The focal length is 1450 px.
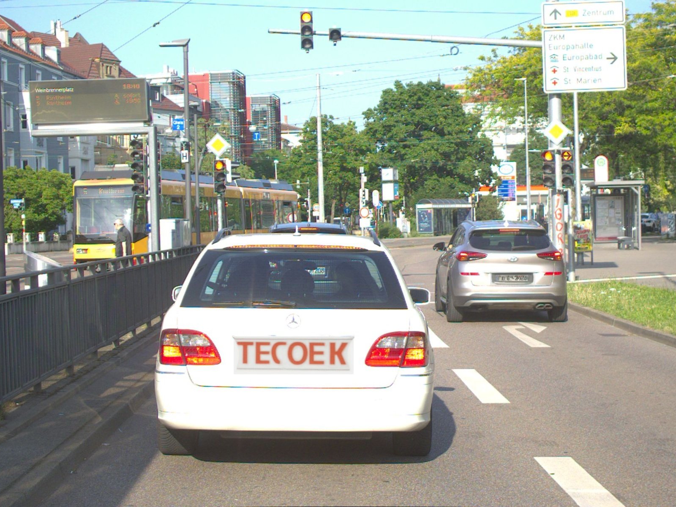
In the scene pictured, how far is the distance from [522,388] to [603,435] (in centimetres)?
305

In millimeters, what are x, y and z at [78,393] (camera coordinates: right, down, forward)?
(-2074, 1114, 11598)

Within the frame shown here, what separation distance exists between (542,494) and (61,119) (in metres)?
13.3

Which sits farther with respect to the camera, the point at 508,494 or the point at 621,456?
the point at 621,456

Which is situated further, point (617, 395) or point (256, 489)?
point (617, 395)

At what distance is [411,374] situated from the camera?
26.8 ft

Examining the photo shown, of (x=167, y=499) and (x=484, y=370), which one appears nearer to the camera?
(x=167, y=499)

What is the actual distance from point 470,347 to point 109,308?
602 cm

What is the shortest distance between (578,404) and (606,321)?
11115 mm

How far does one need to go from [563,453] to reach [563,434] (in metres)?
1.00

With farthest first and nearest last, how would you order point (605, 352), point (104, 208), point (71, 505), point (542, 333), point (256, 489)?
1. point (104, 208)
2. point (542, 333)
3. point (605, 352)
4. point (256, 489)
5. point (71, 505)

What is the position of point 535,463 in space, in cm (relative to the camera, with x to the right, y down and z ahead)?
(129, 137, 949)

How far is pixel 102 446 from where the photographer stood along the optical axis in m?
9.62

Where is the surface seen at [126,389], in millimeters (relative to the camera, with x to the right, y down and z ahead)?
(-1822, 1162, 12486)

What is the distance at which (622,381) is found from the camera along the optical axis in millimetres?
14586

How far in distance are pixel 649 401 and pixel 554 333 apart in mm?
8099

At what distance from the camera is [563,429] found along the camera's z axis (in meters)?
11.1

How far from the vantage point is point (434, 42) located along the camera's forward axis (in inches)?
1227

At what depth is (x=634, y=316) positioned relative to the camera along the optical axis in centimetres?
2255

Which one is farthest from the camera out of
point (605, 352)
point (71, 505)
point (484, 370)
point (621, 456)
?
point (605, 352)

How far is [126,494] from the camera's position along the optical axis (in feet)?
27.3

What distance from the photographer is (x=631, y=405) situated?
12.6 metres

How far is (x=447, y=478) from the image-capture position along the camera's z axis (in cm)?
898
